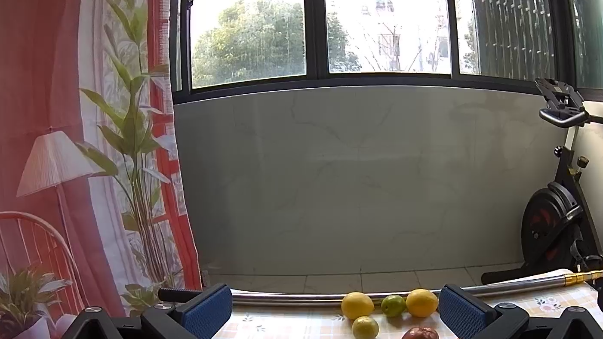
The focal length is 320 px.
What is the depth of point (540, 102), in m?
1.419
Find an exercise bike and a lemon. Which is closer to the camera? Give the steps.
Exercise bike: pixel (558, 229), depth ~ 116.7 cm
Lemon: pixel (355, 305), depth ~ 59.6 cm
Compare the depths: 59.6 < 116.7
Answer: lemon
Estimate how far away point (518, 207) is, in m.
1.594
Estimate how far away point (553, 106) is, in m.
1.084
